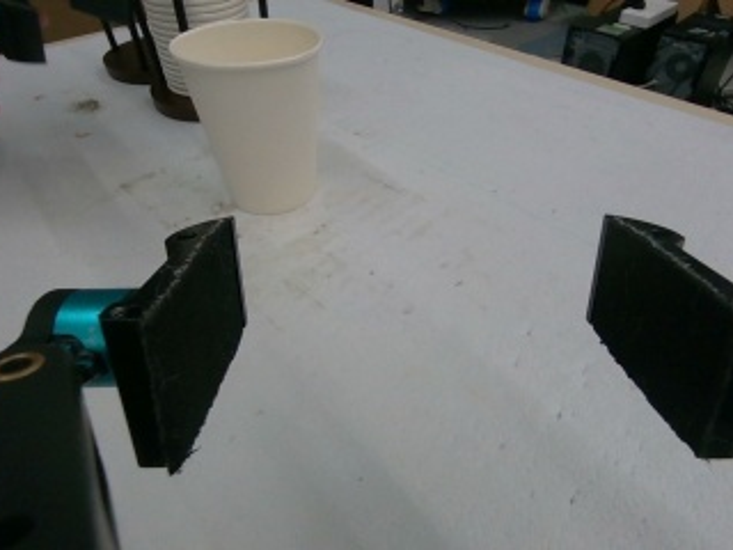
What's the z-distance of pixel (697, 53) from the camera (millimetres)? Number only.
1389

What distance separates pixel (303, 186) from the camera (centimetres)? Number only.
29

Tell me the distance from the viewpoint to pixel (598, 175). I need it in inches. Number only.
13

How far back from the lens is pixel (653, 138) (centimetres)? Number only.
35

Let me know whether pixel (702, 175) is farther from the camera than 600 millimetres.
nope

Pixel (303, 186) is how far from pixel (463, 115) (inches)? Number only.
6

